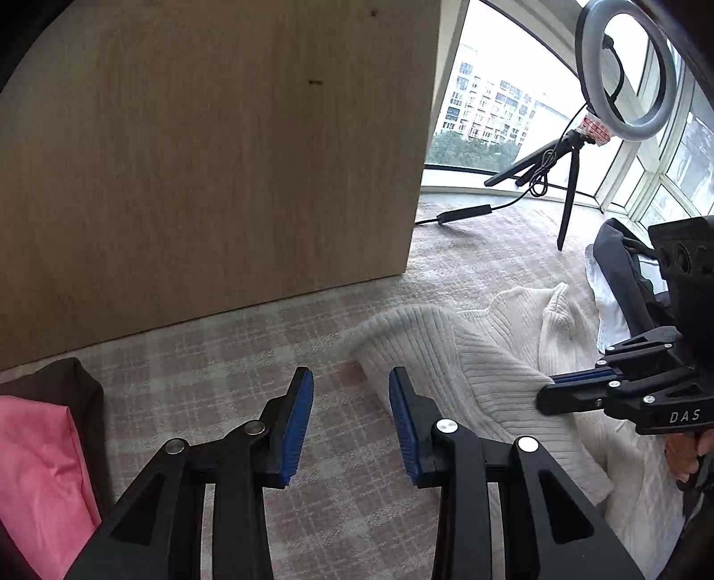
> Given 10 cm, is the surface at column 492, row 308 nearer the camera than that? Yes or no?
no
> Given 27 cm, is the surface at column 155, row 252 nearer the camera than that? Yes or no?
yes
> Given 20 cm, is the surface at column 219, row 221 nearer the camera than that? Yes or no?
yes
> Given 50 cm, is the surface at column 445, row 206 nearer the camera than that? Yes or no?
yes
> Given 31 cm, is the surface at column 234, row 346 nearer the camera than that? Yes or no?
yes
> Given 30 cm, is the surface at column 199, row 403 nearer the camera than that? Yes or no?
yes
